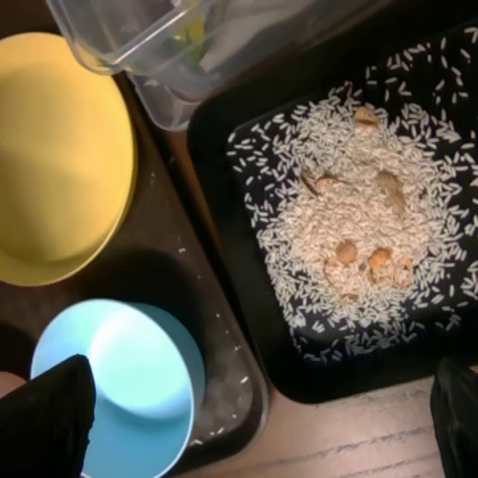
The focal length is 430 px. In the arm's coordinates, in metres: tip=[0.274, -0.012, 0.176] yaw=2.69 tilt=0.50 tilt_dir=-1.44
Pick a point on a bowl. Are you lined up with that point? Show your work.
Bowl: pixel (138, 347)
Spot straight below the gripper: (343, 289)
Gap right in the picture ≈ -0.146 m
Gap up in the picture ≈ -0.049 m
Picture right, in the arm's axes = (cos(yaw), sin(yaw)) = (cos(2.69), sin(2.69)) = (-0.900, 0.436)
Picture up, in the arm's axes = (-sin(yaw), cos(yaw)) = (-0.436, -0.900)
Move = gap right × picture right + gap up × picture up = -0.146 × (-0.900, 0.436) + (-0.049) × (-0.436, -0.900) = (0.153, -0.020) m
Goal = tip + move = (0.274, -0.012) + (0.153, -0.020) = (0.427, -0.032) m
Length of the move = √(0.153² + (-0.020)²) = 0.154 m
Lined up (within 0.02 m)? 0.154 ≥ 0.02, so no
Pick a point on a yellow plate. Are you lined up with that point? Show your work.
Yellow plate: pixel (32, 146)
Spot straight below the gripper: (343, 289)
Gap right in the picture ≈ -0.241 m
Gap up in the picture ≈ 0.101 m
Picture right, in the arm's axes = (cos(yaw), sin(yaw)) = (cos(2.69), sin(2.69)) = (-0.900, 0.436)
Picture up, in the arm's axes = (-sin(yaw), cos(yaw)) = (-0.436, -0.900)
Move = gap right × picture right + gap up × picture up = -0.241 × (-0.900, 0.436) + 0.101 × (-0.436, -0.900) = (0.173, -0.196) m
Goal = tip + move = (0.274, -0.012) + (0.173, -0.196) = (0.447, -0.208) m
Length of the move = √(0.173² + (-0.196)²) = 0.261 m
Lined up (within 0.02 m)? 0.261 ≥ 0.02, so no
